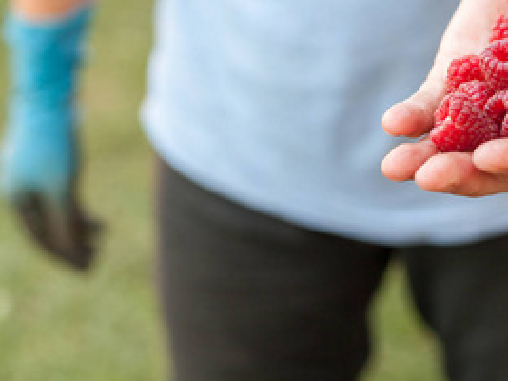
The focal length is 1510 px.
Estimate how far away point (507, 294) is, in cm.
62.8
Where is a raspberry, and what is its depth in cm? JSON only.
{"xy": [461, 124], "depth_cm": 48.0}
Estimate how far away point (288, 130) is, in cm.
60.8
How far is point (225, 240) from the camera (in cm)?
64.1
